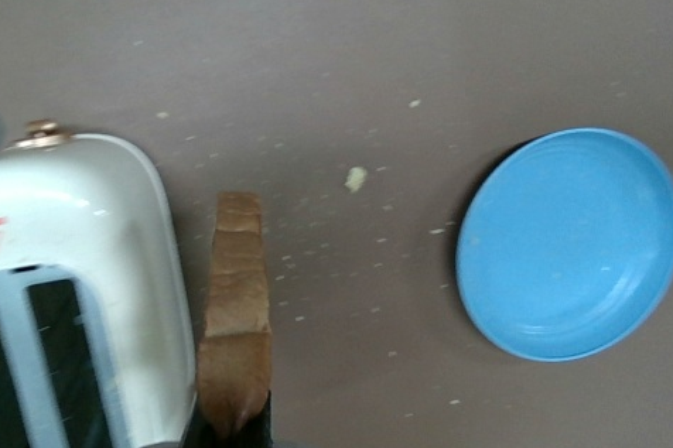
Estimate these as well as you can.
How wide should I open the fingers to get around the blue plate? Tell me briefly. Close to 19.8 cm.
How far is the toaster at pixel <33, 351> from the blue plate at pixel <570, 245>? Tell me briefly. About 42.6 cm apart.
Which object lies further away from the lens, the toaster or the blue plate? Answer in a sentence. The blue plate is more distant.
